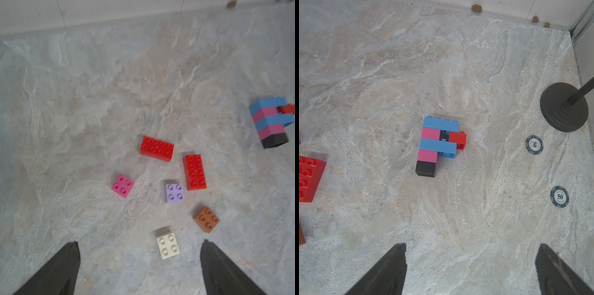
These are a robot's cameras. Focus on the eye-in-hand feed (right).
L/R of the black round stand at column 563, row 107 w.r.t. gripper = right
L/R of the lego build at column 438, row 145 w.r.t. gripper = left
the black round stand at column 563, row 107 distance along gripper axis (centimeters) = 31.7
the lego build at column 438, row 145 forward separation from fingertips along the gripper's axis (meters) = 0.205
